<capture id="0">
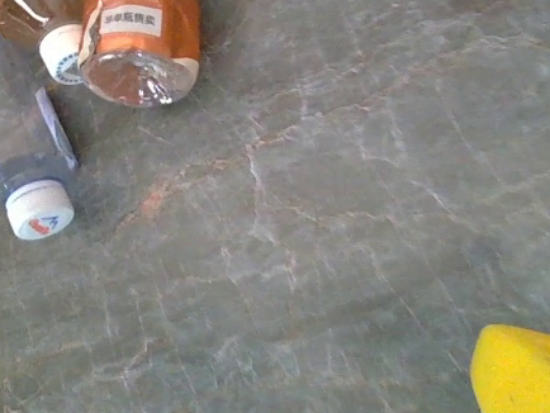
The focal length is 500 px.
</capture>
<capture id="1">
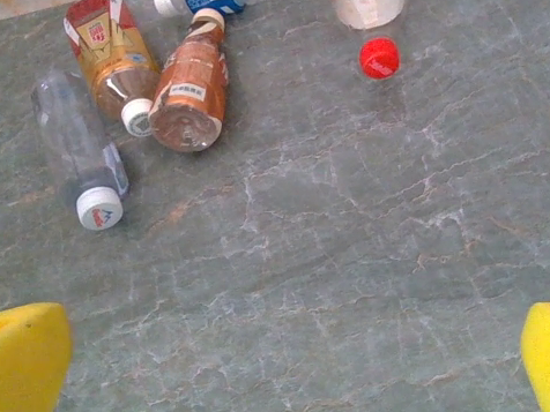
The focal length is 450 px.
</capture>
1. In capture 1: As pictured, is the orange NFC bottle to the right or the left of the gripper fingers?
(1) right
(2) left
2
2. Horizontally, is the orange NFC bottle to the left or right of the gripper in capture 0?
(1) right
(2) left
2
